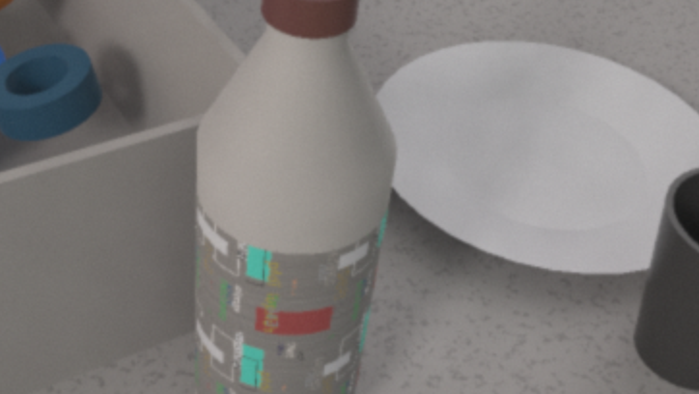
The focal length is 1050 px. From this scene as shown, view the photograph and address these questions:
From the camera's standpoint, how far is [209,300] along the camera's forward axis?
1.255 ft

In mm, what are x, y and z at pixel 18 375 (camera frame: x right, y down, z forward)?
(-139, 75, 433)

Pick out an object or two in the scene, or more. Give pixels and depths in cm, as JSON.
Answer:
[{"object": "bottle", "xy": [290, 223], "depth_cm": 33.9}, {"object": "plate", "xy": [541, 151], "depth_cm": 60.3}]

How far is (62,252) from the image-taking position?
404 mm

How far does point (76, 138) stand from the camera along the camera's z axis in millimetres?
571

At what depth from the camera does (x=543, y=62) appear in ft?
2.150

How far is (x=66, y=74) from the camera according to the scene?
516 millimetres

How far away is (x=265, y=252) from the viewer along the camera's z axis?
349 mm

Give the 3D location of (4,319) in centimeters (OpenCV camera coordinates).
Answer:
(-13.7, 4.9, 40.9)

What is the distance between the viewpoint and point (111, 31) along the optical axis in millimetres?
564

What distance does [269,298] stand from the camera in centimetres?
36.3
